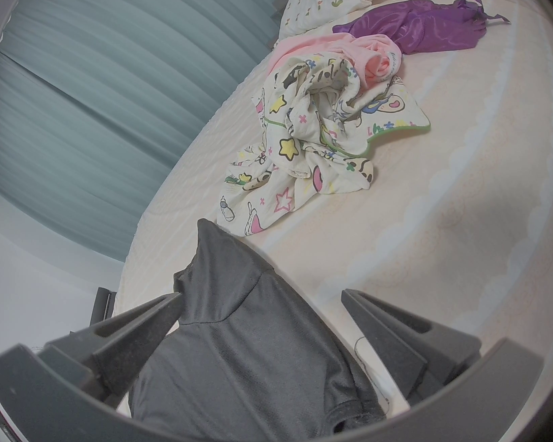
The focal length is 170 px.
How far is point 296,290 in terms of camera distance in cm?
15.0

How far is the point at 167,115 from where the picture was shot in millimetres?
1042

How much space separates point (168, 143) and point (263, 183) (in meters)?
1.443

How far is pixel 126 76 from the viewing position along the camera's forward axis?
0.713m

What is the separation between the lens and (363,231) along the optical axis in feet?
0.440

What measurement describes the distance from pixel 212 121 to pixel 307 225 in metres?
0.924

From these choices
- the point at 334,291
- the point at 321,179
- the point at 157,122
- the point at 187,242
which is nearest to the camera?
the point at 334,291

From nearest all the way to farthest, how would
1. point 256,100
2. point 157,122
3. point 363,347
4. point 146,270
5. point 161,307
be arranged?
point 161,307, point 363,347, point 256,100, point 146,270, point 157,122

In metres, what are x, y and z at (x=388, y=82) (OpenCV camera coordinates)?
(0.132, -0.151, 0.144)

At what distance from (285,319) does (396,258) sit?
9.7 cm

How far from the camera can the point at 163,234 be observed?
0.500 metres

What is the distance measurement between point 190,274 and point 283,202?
0.636 ft

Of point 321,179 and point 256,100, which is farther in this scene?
point 256,100

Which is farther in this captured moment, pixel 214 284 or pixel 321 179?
pixel 214 284

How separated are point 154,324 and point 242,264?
125mm

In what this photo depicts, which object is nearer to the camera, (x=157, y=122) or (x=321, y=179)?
(x=321, y=179)

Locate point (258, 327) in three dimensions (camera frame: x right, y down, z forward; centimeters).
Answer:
(-1.4, 9.9, 14.9)

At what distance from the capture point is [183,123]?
3.708ft

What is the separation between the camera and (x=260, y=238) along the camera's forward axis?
202 mm

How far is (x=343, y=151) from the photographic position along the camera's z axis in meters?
0.137

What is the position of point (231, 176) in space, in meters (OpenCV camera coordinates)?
(-0.066, -0.066, 0.252)

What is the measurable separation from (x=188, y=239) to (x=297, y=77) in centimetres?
34.7

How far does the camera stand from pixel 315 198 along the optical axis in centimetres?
17.8
